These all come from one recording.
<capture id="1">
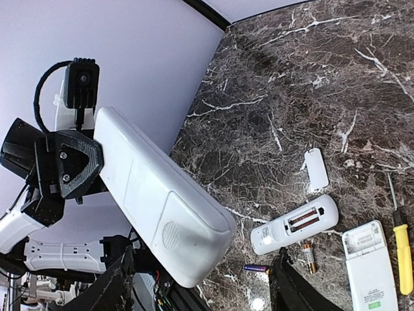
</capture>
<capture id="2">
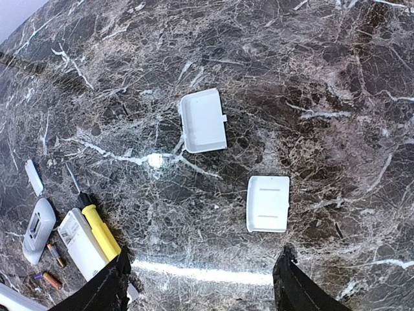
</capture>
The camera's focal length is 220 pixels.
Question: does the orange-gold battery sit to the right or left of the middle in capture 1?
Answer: right

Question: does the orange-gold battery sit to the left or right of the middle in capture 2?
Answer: left

